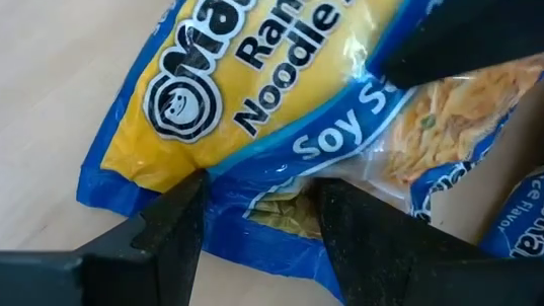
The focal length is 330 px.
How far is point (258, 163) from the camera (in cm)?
9.3
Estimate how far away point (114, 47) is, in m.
0.115
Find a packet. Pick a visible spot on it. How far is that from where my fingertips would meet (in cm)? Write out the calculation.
Where the fingertips would meet: pixel (259, 184), depth ≈ 11.0 cm
Packet: pixel (256, 99), depth ≈ 8.6 cm
Forward = object depth − fingertip depth = 8.6 − 11.0 = -2.4 cm
Right of the fingertips ≈ -0.3 cm
Down from the fingertips ≈ -2.6 cm
Straight-line distance = √(forward² + right² + down²) = √((-2.4)² + (-0.3)² + (-2.6)²) = 3.6 cm
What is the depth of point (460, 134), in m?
0.096
